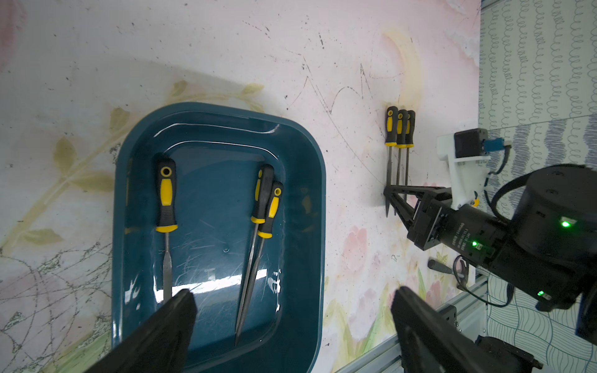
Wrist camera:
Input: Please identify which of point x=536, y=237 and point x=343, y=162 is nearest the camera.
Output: Point x=536, y=237.
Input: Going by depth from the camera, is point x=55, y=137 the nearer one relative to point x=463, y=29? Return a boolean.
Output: True
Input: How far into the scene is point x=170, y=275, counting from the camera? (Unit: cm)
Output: Approx. 19.6 cm.
